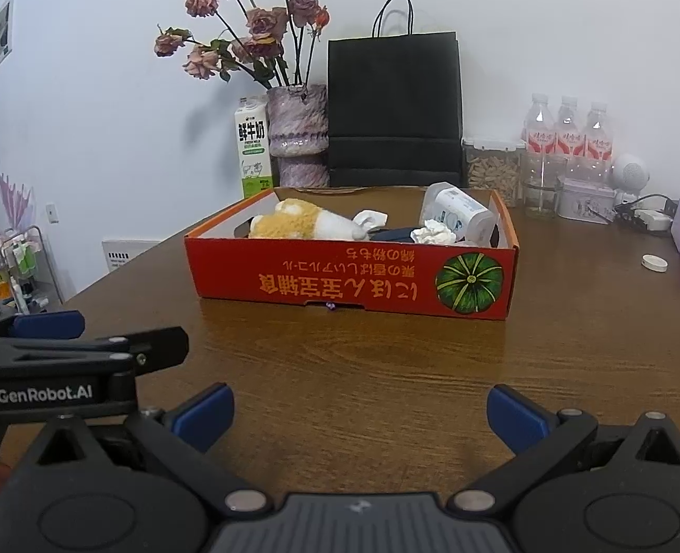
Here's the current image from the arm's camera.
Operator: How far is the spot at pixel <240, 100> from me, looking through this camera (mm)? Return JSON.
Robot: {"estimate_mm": 800}
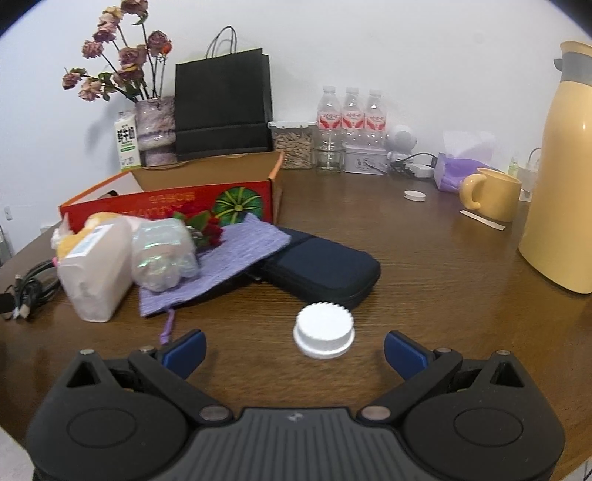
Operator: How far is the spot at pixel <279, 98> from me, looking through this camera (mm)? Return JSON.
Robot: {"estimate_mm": 669}
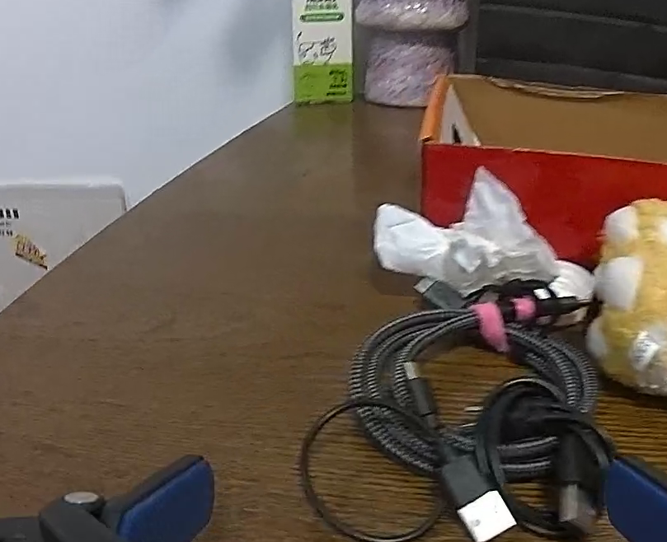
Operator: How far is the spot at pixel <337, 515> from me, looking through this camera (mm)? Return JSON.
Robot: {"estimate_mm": 182}
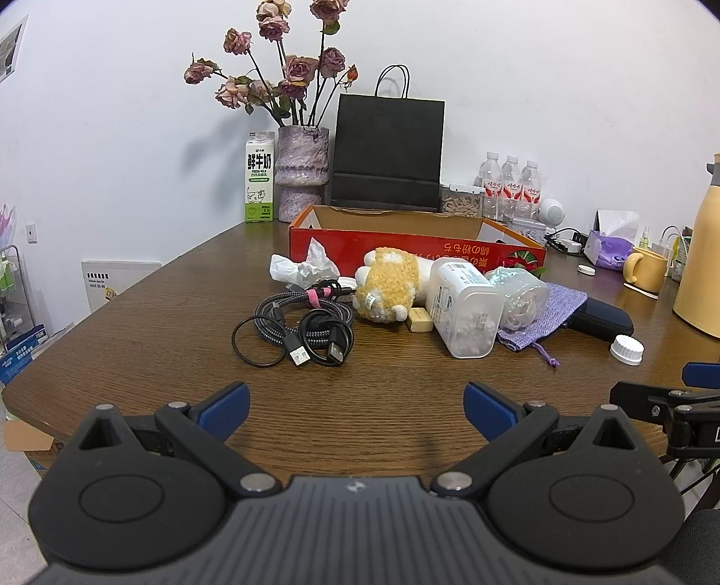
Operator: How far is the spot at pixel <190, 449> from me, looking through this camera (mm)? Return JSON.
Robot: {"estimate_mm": 68}
